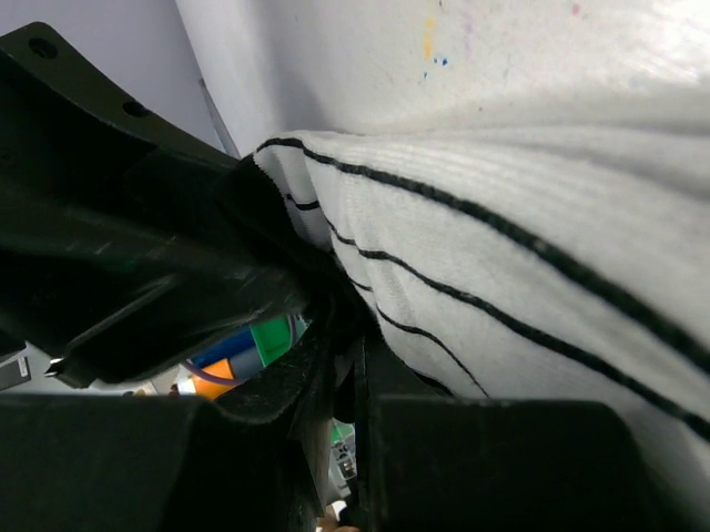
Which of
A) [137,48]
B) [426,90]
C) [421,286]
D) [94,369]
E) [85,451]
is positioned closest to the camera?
[85,451]

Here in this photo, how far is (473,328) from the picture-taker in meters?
0.075

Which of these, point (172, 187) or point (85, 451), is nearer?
point (85, 451)

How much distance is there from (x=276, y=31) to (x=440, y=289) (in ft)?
0.329

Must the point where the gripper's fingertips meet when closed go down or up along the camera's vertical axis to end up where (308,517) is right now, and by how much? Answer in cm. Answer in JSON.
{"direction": "down", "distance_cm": 2.7}

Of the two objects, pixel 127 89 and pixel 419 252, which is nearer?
pixel 419 252

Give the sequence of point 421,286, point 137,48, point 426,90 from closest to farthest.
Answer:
point 426,90 < point 421,286 < point 137,48

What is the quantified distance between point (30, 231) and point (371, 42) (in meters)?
0.099

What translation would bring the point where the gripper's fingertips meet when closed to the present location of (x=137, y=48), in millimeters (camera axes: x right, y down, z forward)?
(-291, -300, 413)

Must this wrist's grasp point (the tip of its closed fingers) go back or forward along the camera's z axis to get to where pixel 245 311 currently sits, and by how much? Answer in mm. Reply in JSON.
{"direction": "back", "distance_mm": 21}

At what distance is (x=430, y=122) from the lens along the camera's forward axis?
0.068 metres

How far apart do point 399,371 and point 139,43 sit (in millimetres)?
637

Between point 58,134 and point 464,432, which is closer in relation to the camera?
point 464,432

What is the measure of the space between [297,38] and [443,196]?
0.075 meters

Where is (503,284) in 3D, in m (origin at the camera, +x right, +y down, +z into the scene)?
(0.020, 0.003, 0.062)

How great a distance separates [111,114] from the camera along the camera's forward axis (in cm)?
14.2

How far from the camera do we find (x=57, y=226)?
0.374 feet

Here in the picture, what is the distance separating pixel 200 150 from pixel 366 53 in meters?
0.085

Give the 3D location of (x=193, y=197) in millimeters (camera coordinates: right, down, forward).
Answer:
(-58, -23, 149)

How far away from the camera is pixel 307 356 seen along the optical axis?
0.098m

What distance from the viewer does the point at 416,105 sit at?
70mm

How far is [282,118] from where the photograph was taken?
0.580 ft

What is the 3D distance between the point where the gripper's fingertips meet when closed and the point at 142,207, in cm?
8.6

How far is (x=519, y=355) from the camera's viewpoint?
65 millimetres

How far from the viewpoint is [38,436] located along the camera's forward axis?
3.2 centimetres

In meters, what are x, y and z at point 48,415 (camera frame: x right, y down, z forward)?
(-0.024, 0.012, 0.033)

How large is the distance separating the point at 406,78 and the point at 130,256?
0.091 metres
